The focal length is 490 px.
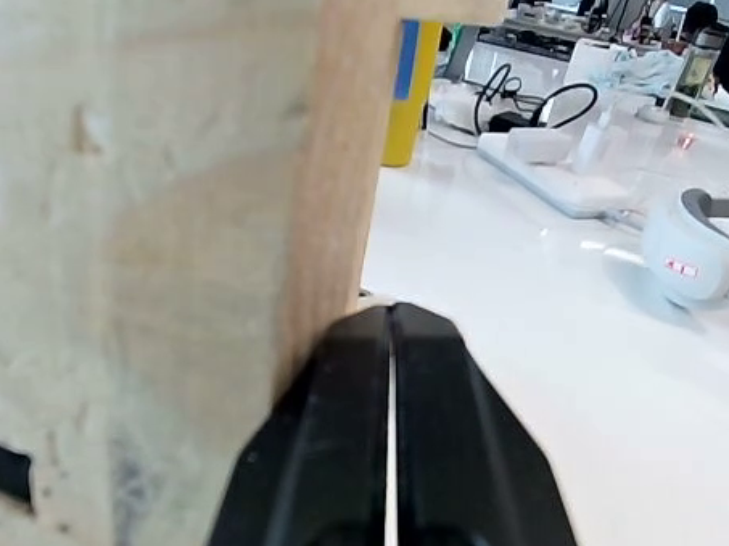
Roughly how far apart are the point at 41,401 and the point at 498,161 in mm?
660

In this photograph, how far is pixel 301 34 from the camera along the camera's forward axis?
6.3 cm

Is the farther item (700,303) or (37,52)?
(700,303)

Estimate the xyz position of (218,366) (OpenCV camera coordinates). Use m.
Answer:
(-0.021, 0.013, 0.068)

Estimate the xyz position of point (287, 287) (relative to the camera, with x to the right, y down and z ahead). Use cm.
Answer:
(-1.0, 0.2, 6.5)

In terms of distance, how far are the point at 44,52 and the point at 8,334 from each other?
4.1 cm

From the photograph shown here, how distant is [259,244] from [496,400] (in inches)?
1.50

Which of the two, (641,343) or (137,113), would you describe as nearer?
(137,113)

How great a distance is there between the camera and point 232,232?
0.066 m

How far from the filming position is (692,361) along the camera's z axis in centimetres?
34.2

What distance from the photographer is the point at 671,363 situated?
1.105 feet

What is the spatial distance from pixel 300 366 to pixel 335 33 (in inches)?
1.81

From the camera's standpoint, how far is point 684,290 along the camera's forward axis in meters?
0.389

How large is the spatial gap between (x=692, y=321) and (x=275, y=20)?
439mm

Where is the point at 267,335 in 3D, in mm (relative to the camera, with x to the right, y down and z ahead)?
(-13, 9, 66)

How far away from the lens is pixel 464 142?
740mm

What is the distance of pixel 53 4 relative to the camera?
0.069 metres

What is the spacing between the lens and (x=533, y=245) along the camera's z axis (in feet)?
1.560

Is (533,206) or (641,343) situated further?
(533,206)

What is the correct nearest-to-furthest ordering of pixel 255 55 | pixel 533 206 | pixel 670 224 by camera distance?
pixel 255 55 < pixel 670 224 < pixel 533 206

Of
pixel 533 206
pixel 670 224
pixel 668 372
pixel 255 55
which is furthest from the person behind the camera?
pixel 533 206

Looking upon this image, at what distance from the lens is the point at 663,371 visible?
0.328m
